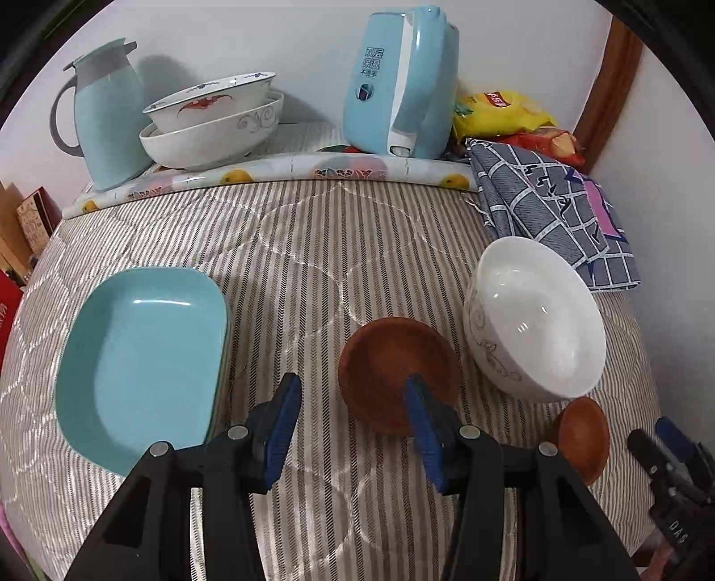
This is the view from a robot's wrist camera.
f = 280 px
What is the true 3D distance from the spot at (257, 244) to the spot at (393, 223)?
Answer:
0.128 metres.
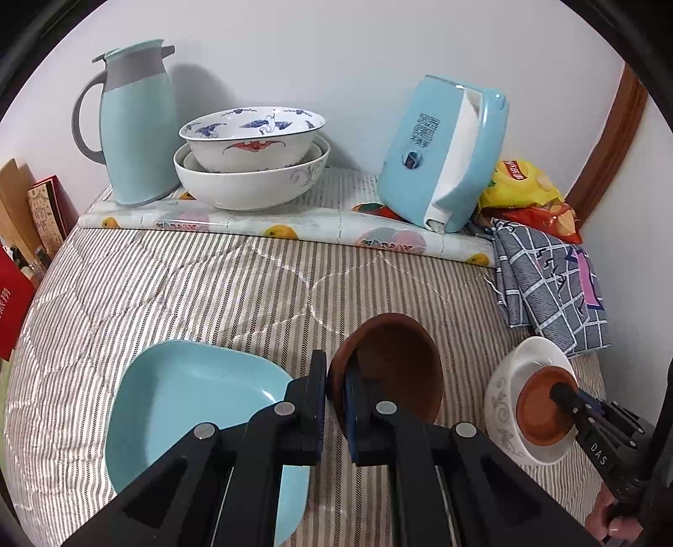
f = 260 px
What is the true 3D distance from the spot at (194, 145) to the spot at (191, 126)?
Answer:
0.072 metres.
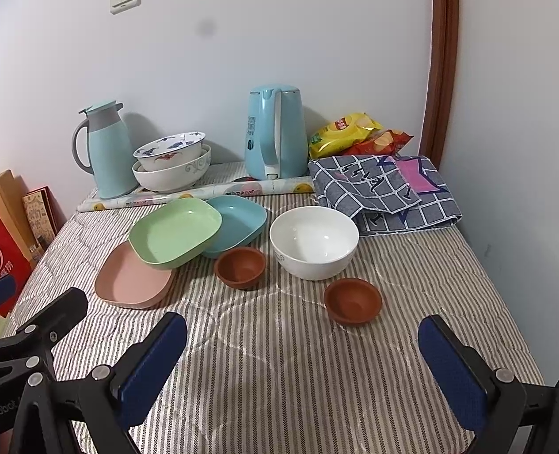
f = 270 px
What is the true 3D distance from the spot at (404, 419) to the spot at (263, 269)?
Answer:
0.256 metres.
